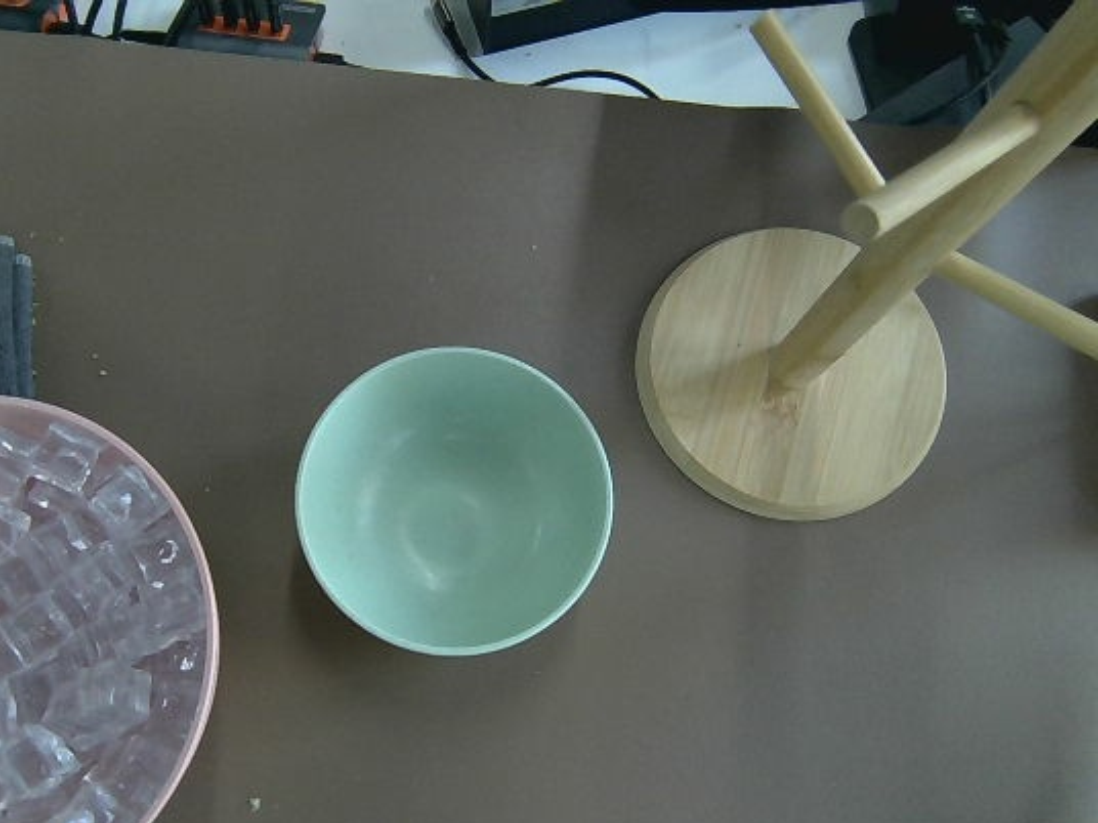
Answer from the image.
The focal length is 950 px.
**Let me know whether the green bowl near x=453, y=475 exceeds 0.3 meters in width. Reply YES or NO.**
NO.

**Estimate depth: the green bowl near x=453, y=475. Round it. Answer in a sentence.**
It's about 0.45 meters away.

